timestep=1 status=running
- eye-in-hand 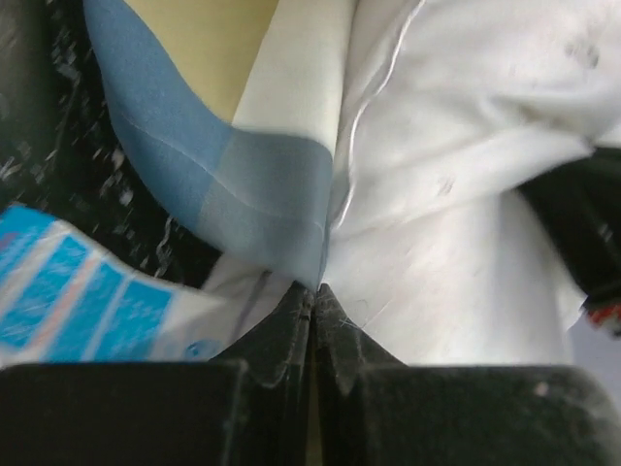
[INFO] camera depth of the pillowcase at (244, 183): 152 millimeters.
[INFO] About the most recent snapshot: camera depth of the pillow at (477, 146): 163 millimeters.
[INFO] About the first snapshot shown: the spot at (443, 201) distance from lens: 158 millimeters.
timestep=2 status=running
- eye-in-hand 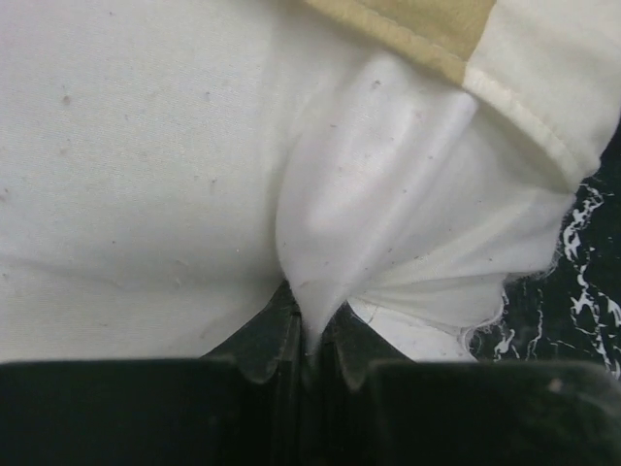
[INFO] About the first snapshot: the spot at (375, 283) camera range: 147 millimeters.
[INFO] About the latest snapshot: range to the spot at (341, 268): 109 millimeters.
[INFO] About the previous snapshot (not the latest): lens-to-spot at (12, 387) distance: 33 millimeters.
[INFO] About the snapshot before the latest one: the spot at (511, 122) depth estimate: 170 millimeters.
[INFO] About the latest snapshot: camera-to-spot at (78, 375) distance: 33 millimeters.
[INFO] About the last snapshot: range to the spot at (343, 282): 109 millimeters.
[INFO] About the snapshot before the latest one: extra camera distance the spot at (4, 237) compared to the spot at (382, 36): 41 millimeters.
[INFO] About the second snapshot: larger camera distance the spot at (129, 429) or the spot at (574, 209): The spot at (574, 209).
